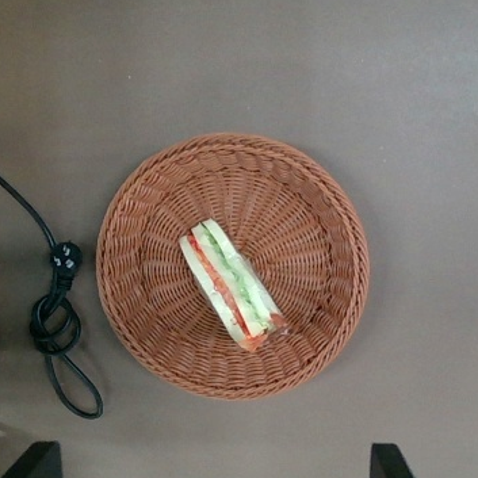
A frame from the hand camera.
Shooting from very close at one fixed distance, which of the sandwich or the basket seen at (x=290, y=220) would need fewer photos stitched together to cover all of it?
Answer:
The sandwich
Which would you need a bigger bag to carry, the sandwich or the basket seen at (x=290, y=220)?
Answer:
The basket
